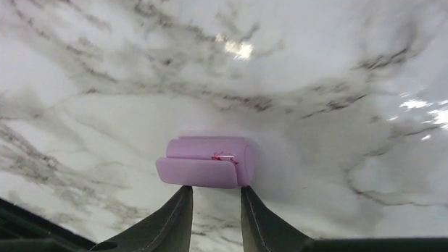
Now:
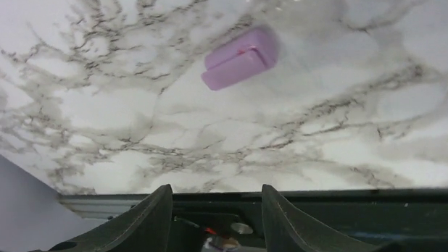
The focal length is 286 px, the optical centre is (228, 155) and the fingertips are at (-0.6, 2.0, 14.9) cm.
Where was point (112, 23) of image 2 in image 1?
out of view
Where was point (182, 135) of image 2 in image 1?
[74, 152]
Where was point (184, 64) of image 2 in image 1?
[148, 87]
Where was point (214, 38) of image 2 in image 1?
[209, 90]
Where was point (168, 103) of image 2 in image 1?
[86, 110]
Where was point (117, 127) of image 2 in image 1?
out of view
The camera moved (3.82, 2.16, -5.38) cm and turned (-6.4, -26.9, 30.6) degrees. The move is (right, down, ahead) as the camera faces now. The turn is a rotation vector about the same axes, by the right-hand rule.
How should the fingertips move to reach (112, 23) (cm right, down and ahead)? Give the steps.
In image 1: out of view, so can't triangulate
Depth by eye: about 18.2 cm
Right of the camera: about -7.5 cm
Down from the camera: about -8.5 cm
Offset = (right, down, depth) - fingertips = (-7.5, -8.5, 18.2) - (-0.6, 2.0, 14.9) = (-6.9, -10.5, 3.3) cm
Between the fingers? no
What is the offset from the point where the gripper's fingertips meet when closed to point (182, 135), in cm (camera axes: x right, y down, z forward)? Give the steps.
In image 1: (74, 152)
Lens distortion: small
With the camera's turn undone = (74, 152) rotated by (6.4, 26.9, -30.6) degrees = (225, 160)
Shift in x = 225 - 182 = 43 px
Pixels from centre = 225 - 228 = -3 px
Depth = (focal length * move right - pixels from centre * move ahead) / shift = (286 * 3.82 - (-3) * (-5.38)) / 43 = (1092.52 - 16.14) / 43 = 1076.38 / 43 = 25.0 cm
Right of the camera = (x - centre x) * depth / focal length = (182 - 228) * 25.0 / 286 = -4.0 cm
Down from the camera = (y - centre y) * depth / focal length = (135 - 155) * 25.0 / 286 = -1.7 cm
Offset = (right, down, depth) - fingertips = (-4.0, -1.7, 25.0) - (-0.6, 2.0, 14.9) = (-3.4, -3.7, 10.1) cm
Between the fingers? no
